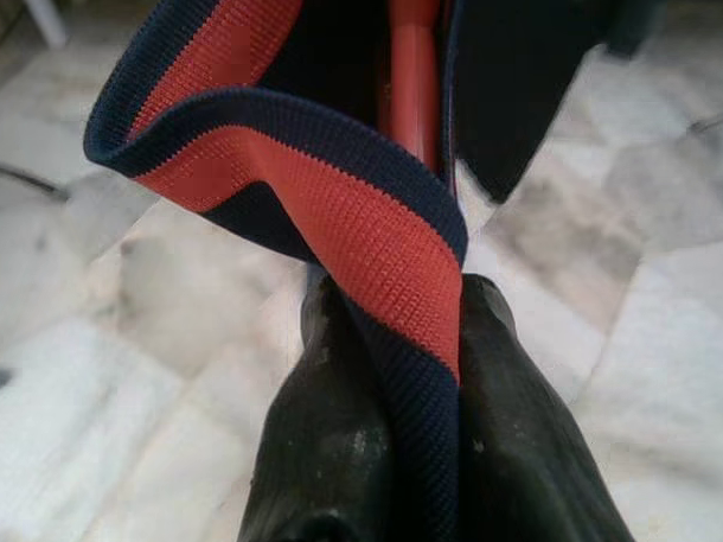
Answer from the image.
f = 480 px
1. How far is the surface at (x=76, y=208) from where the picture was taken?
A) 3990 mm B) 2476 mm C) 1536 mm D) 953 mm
D) 953 mm
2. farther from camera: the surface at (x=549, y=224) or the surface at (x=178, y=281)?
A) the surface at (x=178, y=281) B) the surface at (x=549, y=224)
B) the surface at (x=549, y=224)
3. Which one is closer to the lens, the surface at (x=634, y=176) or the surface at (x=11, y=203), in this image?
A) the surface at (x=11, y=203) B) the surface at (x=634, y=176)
A) the surface at (x=11, y=203)
